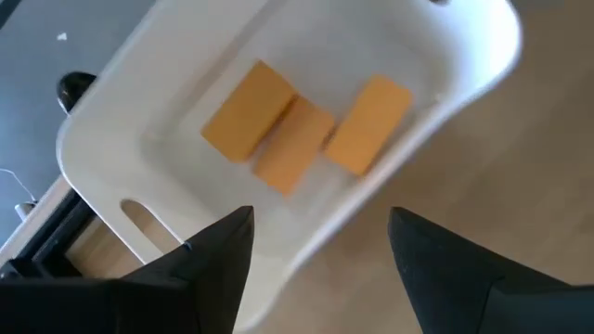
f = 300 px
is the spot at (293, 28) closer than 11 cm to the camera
No

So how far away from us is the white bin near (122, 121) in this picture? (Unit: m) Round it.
About 0.18 m.

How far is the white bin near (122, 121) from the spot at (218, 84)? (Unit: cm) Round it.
7 cm

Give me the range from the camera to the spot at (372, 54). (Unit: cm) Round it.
Somewhere near 20 cm.

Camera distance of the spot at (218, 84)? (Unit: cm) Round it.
22 cm from the camera.

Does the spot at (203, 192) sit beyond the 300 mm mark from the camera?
No

